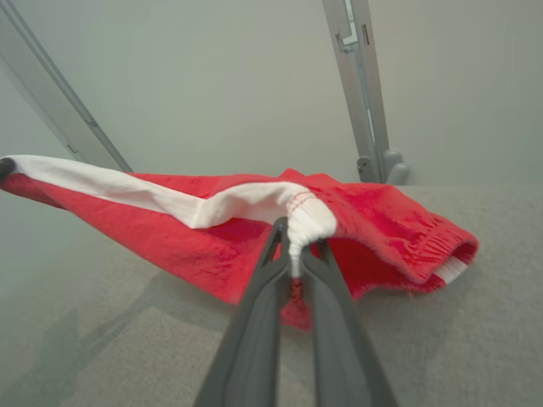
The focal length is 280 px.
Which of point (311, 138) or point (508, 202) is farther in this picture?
point (311, 138)

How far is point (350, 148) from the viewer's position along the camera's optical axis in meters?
0.64

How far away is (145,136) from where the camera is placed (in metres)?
0.97

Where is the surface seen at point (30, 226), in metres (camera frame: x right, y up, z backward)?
(-0.817, -0.078, -0.949)

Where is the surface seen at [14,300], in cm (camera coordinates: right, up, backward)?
(-40.5, -15.3, -43.7)

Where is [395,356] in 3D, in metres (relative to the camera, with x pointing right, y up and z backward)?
(0.083, -0.103, -0.180)

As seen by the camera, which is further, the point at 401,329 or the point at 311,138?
the point at 311,138

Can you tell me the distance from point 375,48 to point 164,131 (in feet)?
2.24

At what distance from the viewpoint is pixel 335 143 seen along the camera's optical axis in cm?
65.2

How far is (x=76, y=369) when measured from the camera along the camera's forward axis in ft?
0.90

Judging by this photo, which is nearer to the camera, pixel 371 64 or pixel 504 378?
pixel 504 378

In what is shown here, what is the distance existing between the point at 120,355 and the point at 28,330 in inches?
7.42

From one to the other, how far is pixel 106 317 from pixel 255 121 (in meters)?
0.54

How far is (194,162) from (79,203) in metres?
0.76

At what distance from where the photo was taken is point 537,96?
1.392 feet

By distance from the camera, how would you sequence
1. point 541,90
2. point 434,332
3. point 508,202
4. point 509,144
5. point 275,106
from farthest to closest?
point 275,106 > point 509,144 > point 541,90 > point 508,202 > point 434,332

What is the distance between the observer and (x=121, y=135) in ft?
3.40

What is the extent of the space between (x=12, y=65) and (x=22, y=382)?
1.04m

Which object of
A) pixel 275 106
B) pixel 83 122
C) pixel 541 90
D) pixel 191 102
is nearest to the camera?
pixel 541 90

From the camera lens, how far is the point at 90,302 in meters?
0.35

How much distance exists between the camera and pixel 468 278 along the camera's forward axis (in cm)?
20.6

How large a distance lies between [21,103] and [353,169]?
1.08m

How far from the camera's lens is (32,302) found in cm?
40.8
